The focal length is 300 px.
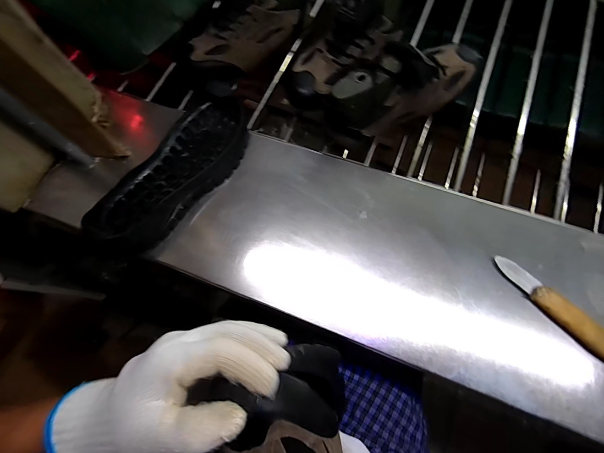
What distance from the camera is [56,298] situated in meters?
0.846

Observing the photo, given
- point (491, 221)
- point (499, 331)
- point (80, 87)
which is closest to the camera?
point (499, 331)

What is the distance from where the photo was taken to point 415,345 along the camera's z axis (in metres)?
0.353

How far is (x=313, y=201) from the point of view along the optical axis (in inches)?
16.86

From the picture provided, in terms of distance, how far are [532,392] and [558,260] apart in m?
0.160

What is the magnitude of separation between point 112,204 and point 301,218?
0.853 feet

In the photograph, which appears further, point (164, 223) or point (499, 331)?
point (164, 223)

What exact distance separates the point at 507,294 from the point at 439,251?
9.0 centimetres

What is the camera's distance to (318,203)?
1.400 feet

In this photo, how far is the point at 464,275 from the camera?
37.5 centimetres

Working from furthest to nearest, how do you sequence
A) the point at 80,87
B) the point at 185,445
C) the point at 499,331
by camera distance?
1. the point at 80,87
2. the point at 499,331
3. the point at 185,445

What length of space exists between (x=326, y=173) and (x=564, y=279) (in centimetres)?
32.3

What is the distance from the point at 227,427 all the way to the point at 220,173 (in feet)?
1.086

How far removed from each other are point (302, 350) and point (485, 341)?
0.222 m

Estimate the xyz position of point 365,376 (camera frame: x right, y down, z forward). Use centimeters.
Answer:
(10.0, 23.9, 48.2)

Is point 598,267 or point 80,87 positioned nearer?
point 598,267

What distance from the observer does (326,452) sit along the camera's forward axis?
25.2 cm

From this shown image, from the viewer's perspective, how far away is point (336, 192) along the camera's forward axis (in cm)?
43.2

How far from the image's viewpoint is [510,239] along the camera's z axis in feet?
1.279

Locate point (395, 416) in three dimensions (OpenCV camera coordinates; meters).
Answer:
(0.138, 0.280, 0.445)

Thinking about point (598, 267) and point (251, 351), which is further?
point (598, 267)

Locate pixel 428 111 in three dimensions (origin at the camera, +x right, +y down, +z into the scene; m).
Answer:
(0.201, -0.183, 0.481)

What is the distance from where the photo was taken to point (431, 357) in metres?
0.349
